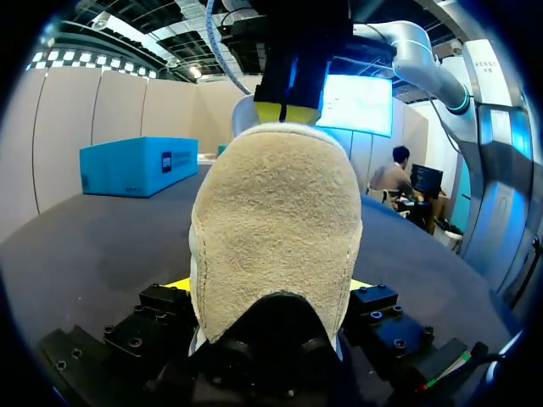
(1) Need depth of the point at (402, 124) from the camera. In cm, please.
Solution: Close to 177.6 cm.
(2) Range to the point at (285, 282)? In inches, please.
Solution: Depth: 2.6 in.
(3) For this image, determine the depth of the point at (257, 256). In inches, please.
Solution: The depth is 2.6 in.
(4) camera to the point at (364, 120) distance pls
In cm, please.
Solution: It's about 148.6 cm away.
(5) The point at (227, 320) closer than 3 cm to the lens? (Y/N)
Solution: N
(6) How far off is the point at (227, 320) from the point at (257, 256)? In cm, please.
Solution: Roughly 3.2 cm in a straight line.
